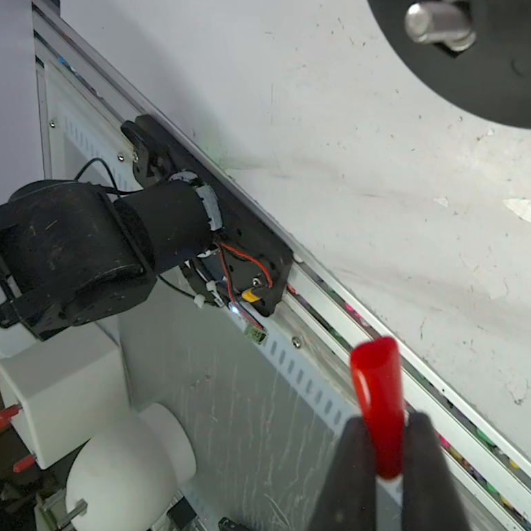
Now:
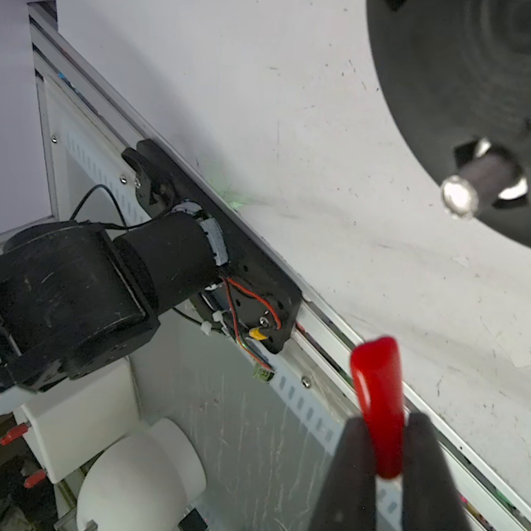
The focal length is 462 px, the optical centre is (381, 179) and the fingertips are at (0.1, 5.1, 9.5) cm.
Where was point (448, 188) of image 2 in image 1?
[411, 10]
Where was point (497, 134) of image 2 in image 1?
out of view
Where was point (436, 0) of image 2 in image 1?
out of view
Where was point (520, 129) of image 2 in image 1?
out of view
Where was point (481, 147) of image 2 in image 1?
out of view
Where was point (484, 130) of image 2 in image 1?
out of view
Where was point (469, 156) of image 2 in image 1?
out of view
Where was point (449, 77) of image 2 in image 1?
out of view
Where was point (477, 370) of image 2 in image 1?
[457, 307]
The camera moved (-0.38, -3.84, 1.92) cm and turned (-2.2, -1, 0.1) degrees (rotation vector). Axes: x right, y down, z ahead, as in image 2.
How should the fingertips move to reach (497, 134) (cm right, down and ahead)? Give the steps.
Same point in image 1: out of view, so can't triangulate
Depth ≈ 8.0 cm
Right of the camera = (x - centre x) * depth / focal length = (497 - 381) * 8.0 / 462 = 2.0 cm
Down from the camera = (y - centre y) * depth / focal length = (134 - 179) * 8.0 / 462 = -0.8 cm
From the fingertips = (right, down, depth) - fingertips = (2.0, -0.8, 8.0) - (0.1, 5.1, 9.5) = (1.9, -5.9, -1.5) cm
If I closed now, would that point be between the fingertips? no
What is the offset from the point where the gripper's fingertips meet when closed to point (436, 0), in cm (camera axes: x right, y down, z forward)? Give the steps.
Same point in image 1: out of view, so can't triangulate
Depth ≈ 8.0 cm
Right of the camera ≈ 0.9 cm
Down from the camera ≈ -2.9 cm
From the fingertips = (right, down, depth) - fingertips = (0.9, -2.9, 8.0) - (0.1, 5.1, 9.5) = (0.8, -8.0, -1.5) cm
If I closed now, would that point be between the fingertips? no
